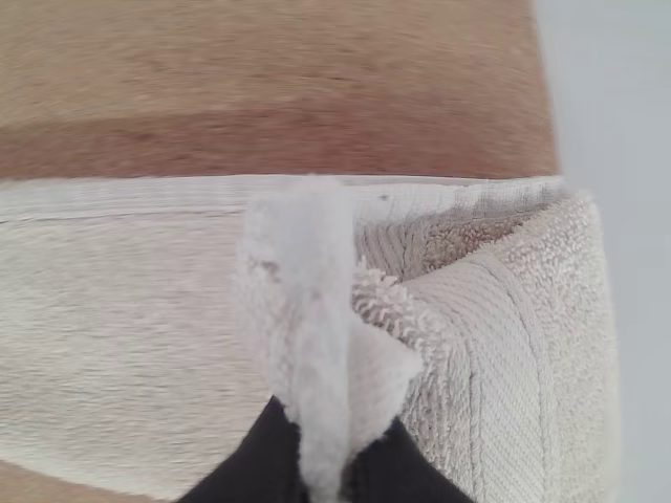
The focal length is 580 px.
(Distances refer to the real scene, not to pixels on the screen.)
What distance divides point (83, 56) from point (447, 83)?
0.116 meters

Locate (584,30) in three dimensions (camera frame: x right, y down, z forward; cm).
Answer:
(8.4, -8.2, 16.9)

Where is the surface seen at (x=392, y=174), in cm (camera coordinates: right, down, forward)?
(1.4, -2.6, 16.4)

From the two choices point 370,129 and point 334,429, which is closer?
point 334,429

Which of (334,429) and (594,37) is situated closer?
(334,429)

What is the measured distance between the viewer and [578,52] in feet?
0.556

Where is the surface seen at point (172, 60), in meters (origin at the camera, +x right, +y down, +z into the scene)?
(-0.052, -0.062, 0.159)

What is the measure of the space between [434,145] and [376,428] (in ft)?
0.361

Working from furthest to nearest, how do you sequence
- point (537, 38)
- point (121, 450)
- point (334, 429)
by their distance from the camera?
point (537, 38) → point (121, 450) → point (334, 429)

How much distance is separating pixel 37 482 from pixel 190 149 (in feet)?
0.392

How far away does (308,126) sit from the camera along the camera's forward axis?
0.162m

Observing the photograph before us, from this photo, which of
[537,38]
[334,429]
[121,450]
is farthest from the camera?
[537,38]

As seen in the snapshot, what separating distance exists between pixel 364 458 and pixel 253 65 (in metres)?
0.130

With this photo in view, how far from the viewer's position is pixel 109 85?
158 millimetres

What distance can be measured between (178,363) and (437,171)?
0.091m

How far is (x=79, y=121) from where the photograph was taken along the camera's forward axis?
158 mm

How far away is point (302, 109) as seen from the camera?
0.531ft

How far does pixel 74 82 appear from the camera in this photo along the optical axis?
15.7 cm

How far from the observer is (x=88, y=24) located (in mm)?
156

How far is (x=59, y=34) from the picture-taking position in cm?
15.6

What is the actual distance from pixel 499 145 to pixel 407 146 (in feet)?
0.094

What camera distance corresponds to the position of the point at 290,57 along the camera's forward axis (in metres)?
0.161
